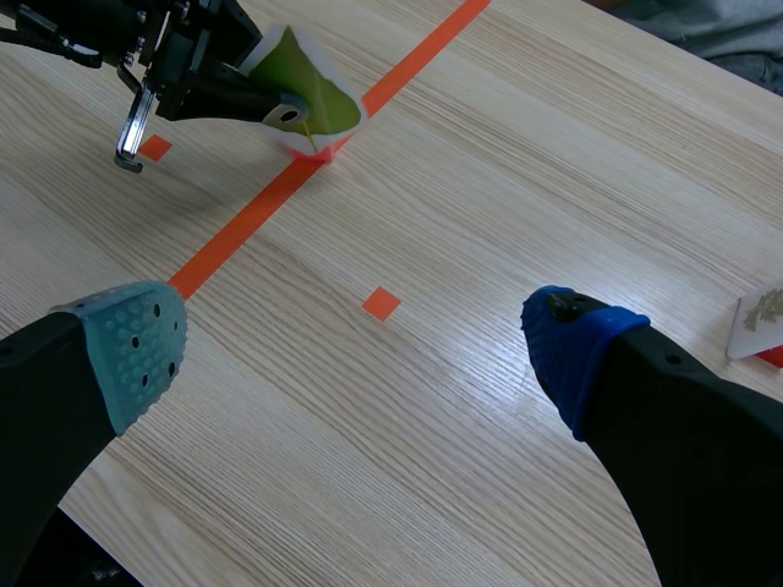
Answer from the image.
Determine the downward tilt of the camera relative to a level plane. approx. 66°
